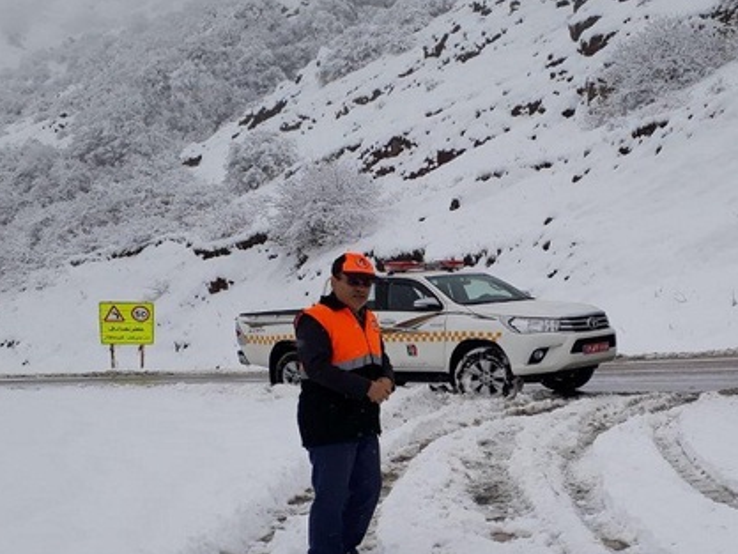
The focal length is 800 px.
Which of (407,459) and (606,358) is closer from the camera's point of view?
(407,459)

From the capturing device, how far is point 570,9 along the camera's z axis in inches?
1606

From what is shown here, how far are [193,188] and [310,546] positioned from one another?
38037 millimetres

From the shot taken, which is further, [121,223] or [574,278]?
[121,223]

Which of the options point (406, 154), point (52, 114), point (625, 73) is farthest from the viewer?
point (52, 114)

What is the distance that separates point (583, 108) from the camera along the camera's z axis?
2883cm

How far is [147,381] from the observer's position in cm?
1669

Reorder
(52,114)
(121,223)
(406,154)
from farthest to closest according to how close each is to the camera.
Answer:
(52,114) > (121,223) > (406,154)

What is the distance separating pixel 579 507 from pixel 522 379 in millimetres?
5091

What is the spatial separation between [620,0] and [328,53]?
23.8 metres

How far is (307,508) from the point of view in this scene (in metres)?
5.82

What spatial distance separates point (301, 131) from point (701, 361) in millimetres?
35376

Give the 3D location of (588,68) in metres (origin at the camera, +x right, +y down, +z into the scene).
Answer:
(8.55, -8.12, 31.75)

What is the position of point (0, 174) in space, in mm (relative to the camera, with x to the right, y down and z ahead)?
(-26144, -7281, 56710)

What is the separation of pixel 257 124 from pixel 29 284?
19.9 metres

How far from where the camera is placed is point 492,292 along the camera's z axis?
11153 mm

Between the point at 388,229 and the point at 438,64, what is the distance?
19563 millimetres

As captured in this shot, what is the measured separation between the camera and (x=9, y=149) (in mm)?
59893

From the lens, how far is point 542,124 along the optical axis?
29.8 meters

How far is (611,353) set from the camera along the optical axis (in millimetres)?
10426

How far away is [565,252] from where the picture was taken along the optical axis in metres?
20.6

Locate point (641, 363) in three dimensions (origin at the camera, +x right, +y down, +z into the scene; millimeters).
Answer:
(4354, 1389, 12816)
